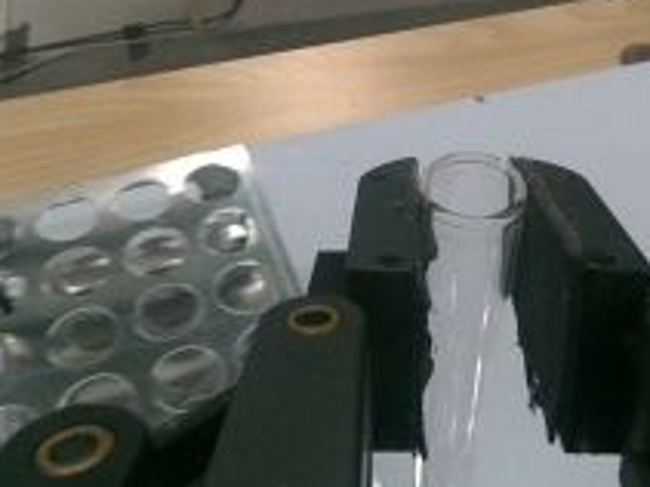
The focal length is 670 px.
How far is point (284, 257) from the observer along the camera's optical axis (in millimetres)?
216

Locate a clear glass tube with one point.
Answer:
(460, 312)

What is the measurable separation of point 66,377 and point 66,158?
0.709 ft

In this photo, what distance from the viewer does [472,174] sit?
0.104m

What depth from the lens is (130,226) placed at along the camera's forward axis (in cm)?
22.3

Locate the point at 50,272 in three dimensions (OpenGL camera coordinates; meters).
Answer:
(-0.082, -0.008, -0.212)

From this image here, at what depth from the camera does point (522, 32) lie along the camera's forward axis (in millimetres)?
452

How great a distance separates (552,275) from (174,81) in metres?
0.370

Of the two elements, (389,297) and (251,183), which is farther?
(251,183)

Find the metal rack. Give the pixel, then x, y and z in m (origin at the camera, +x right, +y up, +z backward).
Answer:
(97, 300), at (-0.066, -0.016, -0.206)

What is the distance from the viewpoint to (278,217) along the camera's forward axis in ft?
1.055

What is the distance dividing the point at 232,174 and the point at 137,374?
0.261ft

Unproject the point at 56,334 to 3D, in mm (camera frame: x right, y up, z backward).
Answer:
(-75, -25, -199)

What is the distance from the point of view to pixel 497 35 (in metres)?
0.451

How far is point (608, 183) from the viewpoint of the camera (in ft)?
1.092

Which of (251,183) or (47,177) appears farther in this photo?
(47,177)

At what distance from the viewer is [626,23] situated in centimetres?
45.9

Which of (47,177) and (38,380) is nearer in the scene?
(38,380)

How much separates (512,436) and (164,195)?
15.5 centimetres
